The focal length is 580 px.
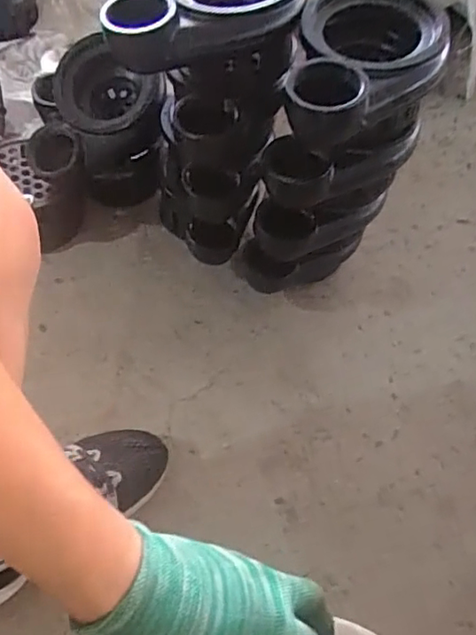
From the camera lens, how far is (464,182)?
99.7cm

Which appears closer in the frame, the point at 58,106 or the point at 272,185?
the point at 272,185

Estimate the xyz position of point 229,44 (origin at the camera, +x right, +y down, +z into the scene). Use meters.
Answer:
(-0.010, -0.269, 0.600)

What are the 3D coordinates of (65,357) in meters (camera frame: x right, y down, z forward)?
(-0.235, 0.055, 0.769)

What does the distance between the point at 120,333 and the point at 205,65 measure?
355 millimetres

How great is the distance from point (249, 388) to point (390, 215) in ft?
1.266

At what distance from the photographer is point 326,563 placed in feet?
2.204

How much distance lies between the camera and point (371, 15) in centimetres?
62.3

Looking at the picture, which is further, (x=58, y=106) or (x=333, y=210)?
(x=58, y=106)

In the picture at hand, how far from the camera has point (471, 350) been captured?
0.844 metres

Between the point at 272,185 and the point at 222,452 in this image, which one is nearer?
the point at 272,185

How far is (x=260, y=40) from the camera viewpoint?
613 mm

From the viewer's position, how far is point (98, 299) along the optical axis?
83.0 centimetres

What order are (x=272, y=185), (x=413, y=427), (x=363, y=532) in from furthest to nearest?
1. (x=413, y=427)
2. (x=363, y=532)
3. (x=272, y=185)

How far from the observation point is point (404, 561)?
0.678 m

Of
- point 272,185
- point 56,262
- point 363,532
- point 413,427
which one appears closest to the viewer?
point 272,185

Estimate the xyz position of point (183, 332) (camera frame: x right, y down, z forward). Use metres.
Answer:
(-0.078, 0.022, 0.812)

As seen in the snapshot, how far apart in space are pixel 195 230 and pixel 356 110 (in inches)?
11.77

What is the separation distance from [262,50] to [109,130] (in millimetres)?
254

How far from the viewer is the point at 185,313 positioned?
2.700 ft

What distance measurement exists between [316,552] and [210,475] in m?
0.158

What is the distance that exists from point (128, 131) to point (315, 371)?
0.410m

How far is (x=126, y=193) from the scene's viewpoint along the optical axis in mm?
905
